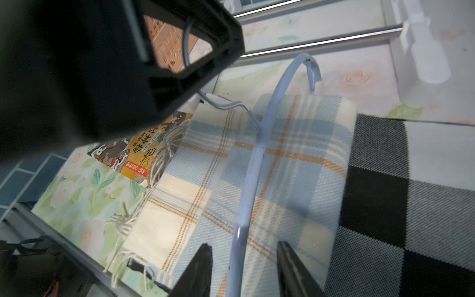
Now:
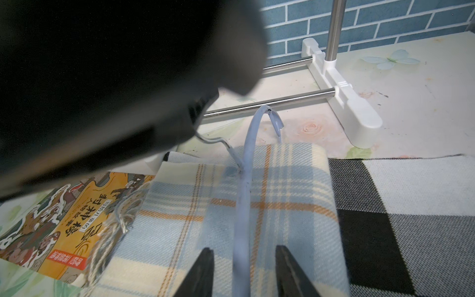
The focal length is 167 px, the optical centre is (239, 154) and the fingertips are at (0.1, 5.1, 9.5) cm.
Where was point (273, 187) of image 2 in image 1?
[290, 138]
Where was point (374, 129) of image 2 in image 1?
[434, 84]
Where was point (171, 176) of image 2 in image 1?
[205, 117]
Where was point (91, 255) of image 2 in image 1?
[150, 168]
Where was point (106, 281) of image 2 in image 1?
[160, 187]
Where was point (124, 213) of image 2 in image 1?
[170, 143]
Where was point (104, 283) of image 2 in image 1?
[159, 188]
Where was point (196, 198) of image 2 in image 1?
[224, 138]
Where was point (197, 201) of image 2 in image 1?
[225, 141]
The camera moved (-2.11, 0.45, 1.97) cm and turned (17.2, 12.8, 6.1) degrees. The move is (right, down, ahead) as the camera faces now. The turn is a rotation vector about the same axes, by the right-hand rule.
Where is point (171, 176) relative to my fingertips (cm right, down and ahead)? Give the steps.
In image 1: (205, 117)
Lens distortion: small
Without the rotation = (205, 117) rotated by (-17.2, -12.8, -6.1) degrees = (163, 173)
Disparity in x = 163 - 171 = -8 px, too small to triangulate
Depth by eye ≈ 26.5 cm
Right of the camera ≈ -10.9 cm
Down from the camera ≈ 3.2 cm
From the fingertips = (right, down, depth) - fingertips = (-10.9, 3.2, 26.5) - (0.1, 5.1, 9.5) = (-11.0, -1.9, 17.0) cm
Between the fingers? no
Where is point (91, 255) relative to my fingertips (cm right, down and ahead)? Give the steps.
In image 1: (150, 168)
Lens distortion: small, but non-square pixels can throw off triangulation
Depth by eye ≈ 21.8 cm
Right of the camera ≈ -19.5 cm
Down from the camera ≈ 12.3 cm
From the fingertips = (right, down, depth) - fingertips = (-19.5, 12.3, 21.8) - (0.1, 5.1, 9.5) = (-19.6, 7.2, 12.3) cm
Between the fingers? no
